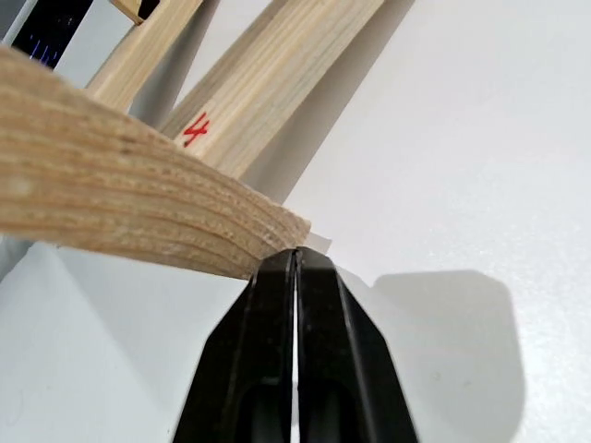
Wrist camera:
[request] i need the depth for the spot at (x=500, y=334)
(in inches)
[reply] 3.6
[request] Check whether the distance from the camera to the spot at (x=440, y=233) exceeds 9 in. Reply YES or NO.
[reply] NO
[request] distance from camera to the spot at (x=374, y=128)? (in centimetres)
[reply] 13.6
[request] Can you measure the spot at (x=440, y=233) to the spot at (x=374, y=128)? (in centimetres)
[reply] 6.1
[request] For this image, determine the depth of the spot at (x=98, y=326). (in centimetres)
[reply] 22.0
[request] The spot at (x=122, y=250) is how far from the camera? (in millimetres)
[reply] 68
